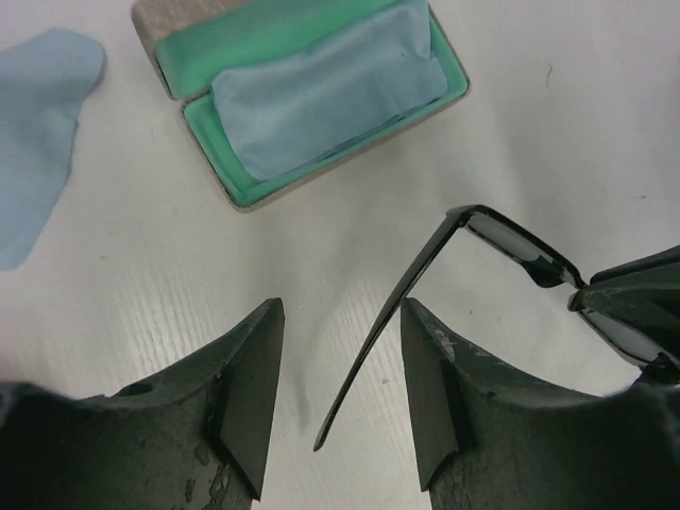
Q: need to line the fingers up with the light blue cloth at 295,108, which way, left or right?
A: left
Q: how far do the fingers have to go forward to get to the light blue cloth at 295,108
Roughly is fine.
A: 135 mm
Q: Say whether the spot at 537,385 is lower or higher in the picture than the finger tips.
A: lower
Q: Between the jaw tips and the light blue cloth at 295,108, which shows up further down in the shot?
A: the jaw tips
